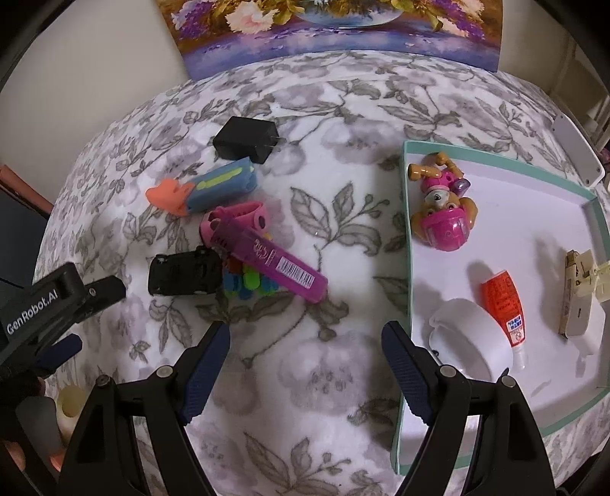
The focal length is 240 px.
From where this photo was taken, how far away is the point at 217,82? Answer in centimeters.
29
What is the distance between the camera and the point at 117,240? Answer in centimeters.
22
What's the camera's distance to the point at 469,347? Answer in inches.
4
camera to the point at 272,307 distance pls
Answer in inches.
6
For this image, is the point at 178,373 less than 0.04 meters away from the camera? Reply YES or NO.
NO.
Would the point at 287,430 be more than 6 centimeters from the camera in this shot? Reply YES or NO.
YES.
